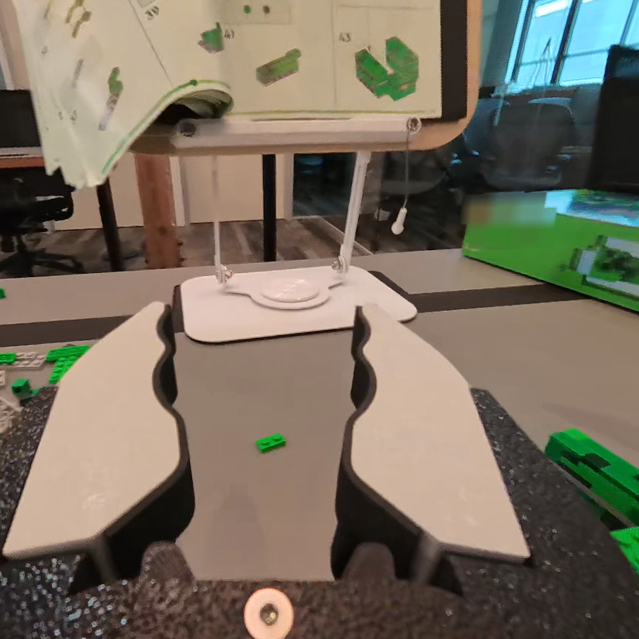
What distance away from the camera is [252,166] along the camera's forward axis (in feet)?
11.93

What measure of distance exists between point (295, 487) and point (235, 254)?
2.78m

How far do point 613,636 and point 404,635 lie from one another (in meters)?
0.03

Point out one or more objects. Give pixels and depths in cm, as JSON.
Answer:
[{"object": "small green plate", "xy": [270, 442], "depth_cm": 23.4}]

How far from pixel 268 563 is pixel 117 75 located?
0.31 metres

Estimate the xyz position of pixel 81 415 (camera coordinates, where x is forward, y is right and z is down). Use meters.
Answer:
(0.076, -0.049, 0.020)

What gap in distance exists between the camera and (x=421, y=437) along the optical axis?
8.2cm

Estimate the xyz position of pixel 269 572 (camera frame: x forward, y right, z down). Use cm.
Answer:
(16.7, -2.3, 10.9)

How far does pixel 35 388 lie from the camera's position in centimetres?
26.6

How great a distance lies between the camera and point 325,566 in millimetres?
173

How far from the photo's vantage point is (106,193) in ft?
5.49

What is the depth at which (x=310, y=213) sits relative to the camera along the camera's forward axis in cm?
406.1

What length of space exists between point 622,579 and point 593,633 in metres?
0.01

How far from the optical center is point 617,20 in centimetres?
468.6

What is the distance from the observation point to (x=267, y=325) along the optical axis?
14.61 inches
